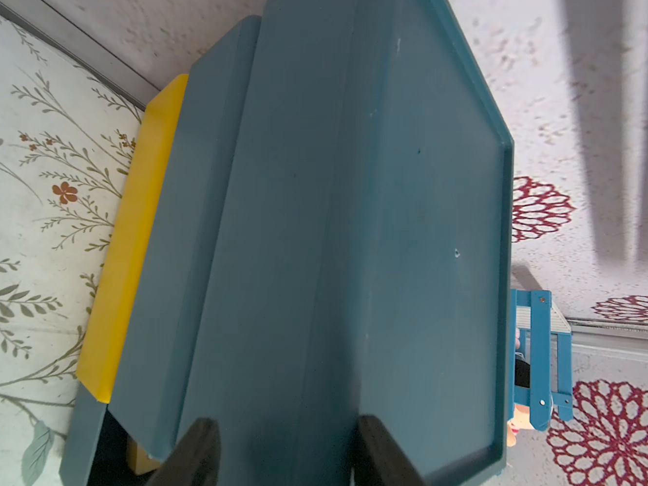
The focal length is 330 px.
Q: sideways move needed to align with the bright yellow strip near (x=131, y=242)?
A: 10.0 cm left
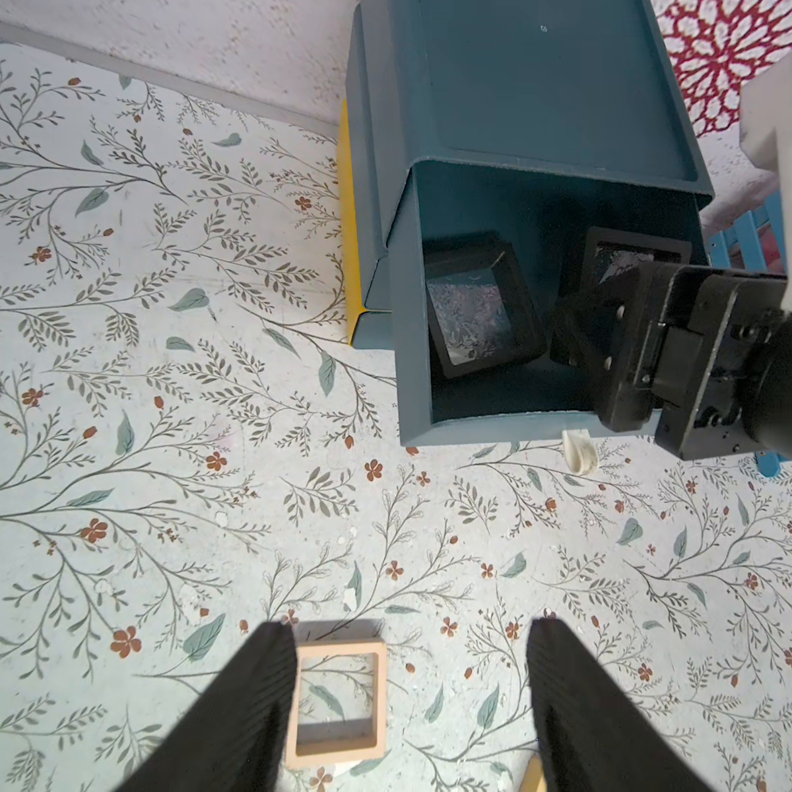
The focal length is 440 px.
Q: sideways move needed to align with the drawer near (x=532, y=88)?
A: 6.2 cm right
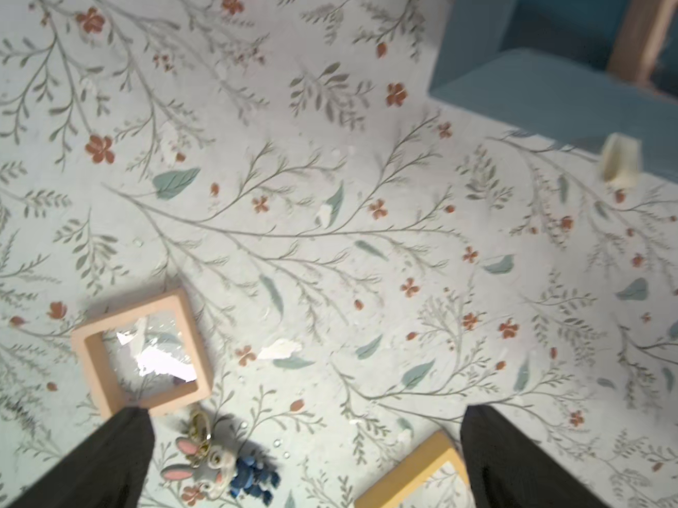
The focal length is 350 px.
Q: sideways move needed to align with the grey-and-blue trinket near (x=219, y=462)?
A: 6.2 cm left
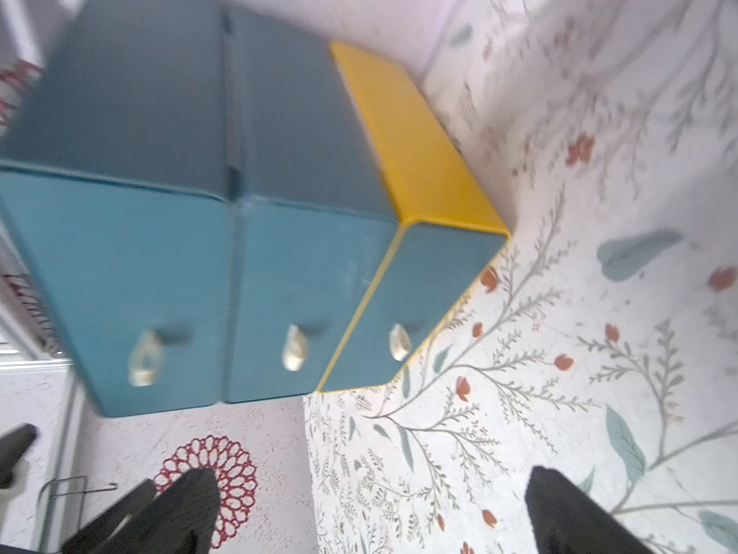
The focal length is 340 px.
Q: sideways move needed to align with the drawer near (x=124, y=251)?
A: 9.1 cm left
